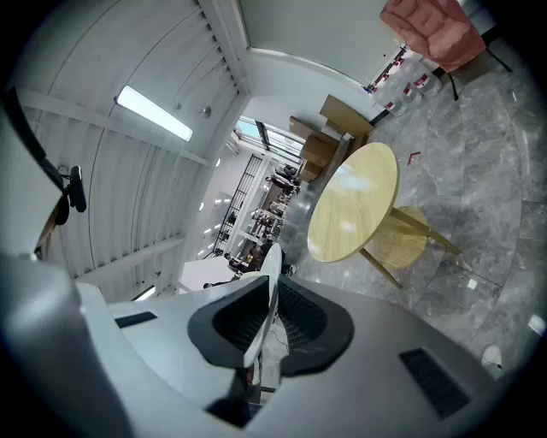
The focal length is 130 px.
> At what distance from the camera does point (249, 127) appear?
about 484.2 centimetres
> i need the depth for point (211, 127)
about 221.0 centimetres
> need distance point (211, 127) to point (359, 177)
about 289.5 centimetres
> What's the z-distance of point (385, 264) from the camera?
about 60.4 centimetres
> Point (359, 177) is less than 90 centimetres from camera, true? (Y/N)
Y
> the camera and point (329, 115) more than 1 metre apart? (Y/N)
Y
